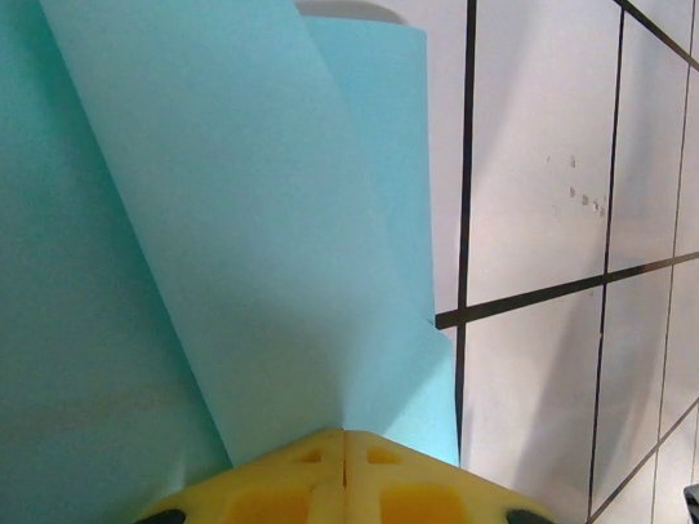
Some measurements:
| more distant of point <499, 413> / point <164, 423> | point <499, 413> |
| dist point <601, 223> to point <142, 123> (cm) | 17.3 |
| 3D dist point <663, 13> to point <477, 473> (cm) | 20.8 |
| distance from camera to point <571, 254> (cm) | 17.2 |
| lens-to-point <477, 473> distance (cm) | 13.9 |
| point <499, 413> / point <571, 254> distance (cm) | 6.2 |
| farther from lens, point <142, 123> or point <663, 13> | point <663, 13> |
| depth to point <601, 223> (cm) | 18.9 |
